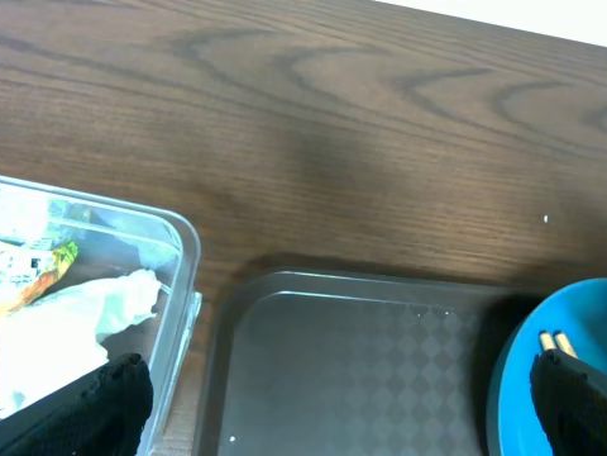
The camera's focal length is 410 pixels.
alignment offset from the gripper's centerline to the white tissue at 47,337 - Left by 16.2 centimeters; down by 8.2 centimeters.
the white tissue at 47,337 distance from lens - 22.7 centimeters.
